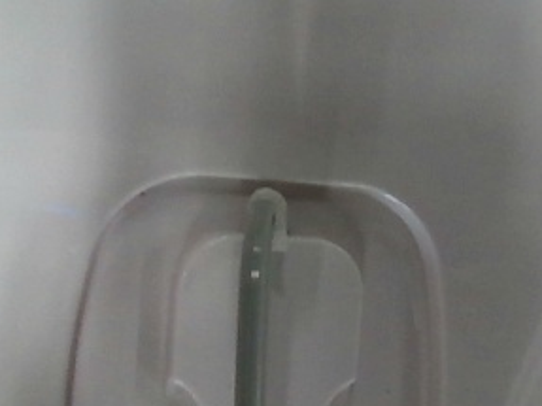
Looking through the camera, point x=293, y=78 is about eight inches away.
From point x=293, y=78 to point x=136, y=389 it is four inches.
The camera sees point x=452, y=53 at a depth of eight inches.
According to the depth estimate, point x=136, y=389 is seven inches from the camera.
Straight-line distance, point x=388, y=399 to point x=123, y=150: four inches.
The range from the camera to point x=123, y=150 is seven inches.
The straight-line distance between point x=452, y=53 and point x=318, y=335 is three inches.
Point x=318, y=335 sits eight inches from the camera.
